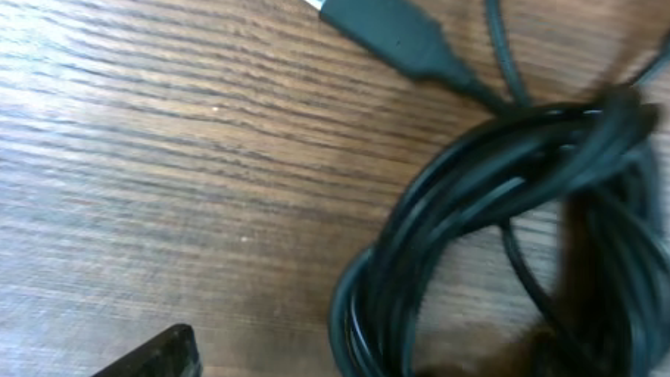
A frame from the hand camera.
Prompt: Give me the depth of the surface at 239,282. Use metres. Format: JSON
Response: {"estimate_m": 0.12}

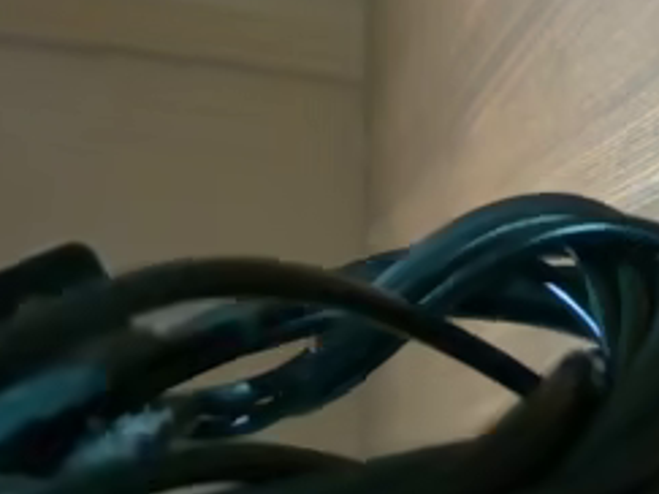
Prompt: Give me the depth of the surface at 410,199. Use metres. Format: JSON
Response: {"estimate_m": 0.73}

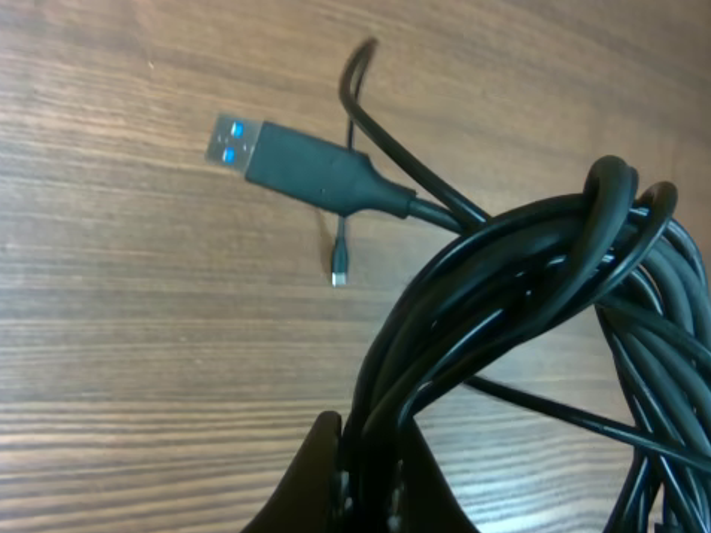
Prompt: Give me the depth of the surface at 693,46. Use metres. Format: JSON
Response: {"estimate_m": 0.44}

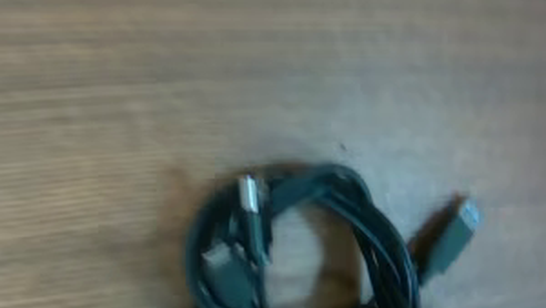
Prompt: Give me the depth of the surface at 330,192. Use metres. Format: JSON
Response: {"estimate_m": 0.24}

